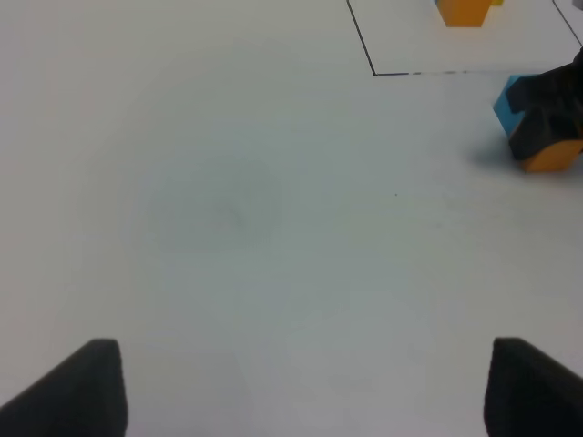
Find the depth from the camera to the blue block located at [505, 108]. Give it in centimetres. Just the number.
49.8

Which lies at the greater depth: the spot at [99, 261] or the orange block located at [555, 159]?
orange block located at [555, 159]

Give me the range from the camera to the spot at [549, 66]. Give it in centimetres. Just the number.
56.0

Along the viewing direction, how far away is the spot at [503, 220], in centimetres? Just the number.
44.3

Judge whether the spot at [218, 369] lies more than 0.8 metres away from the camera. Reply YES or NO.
NO.

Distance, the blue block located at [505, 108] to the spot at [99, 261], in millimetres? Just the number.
365

